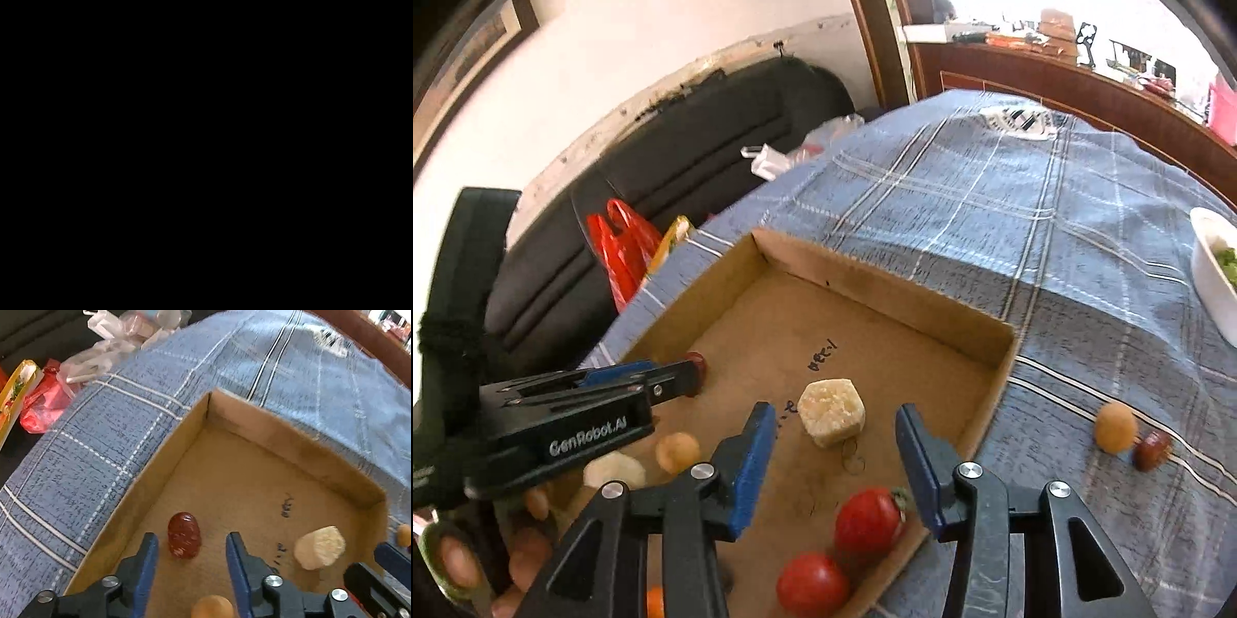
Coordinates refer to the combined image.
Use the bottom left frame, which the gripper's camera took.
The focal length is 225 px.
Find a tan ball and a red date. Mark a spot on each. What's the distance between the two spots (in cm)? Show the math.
Tan ball: at (212, 614), depth ≈ 11.6 cm
Red date: at (183, 535), depth ≈ 14.3 cm
Difference across the image ≈ 4.7 cm
Depth difference = 14.3 − 11.6 = 2.7 cm
Total distance = √(difference across the image² + depth difference²) = √(4.7² + 2.7²) = 5.4 cm
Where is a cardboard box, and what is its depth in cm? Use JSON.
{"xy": [294, 446], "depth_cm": 18.3}
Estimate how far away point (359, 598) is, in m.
0.087
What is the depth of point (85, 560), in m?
0.108
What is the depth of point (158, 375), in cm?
21.7
